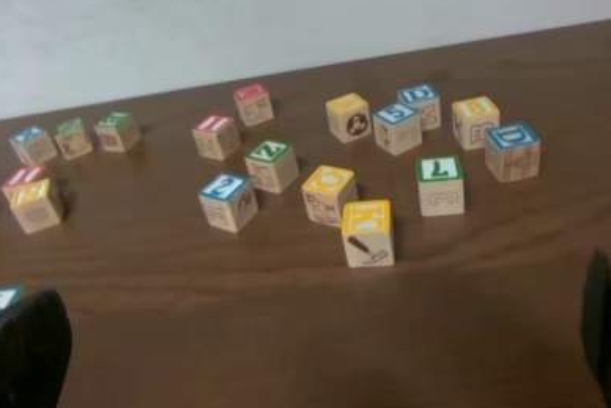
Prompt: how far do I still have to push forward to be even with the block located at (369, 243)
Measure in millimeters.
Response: 195

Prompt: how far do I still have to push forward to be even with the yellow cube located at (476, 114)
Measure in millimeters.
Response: 313

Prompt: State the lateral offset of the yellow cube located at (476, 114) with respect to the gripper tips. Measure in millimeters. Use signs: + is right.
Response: 126

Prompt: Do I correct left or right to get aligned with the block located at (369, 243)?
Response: right

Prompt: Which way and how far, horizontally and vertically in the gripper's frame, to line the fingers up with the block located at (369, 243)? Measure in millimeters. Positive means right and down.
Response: [32, 118]

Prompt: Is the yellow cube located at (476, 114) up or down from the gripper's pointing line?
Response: down

